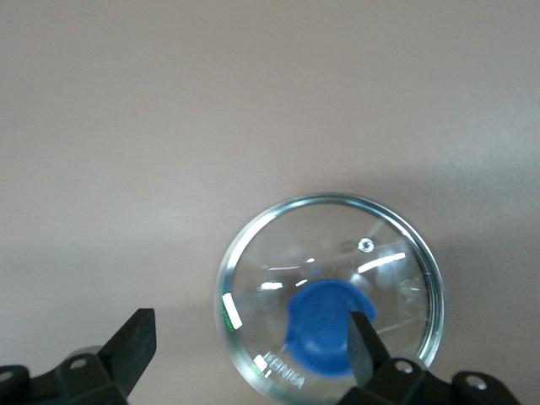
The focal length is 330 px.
Which way to the lid at (x=319, y=257) from the tool tip, left or right?
=> right
depth of the lid at (x=319, y=257)
Use inches. Leave out the unit.
=> 9.9
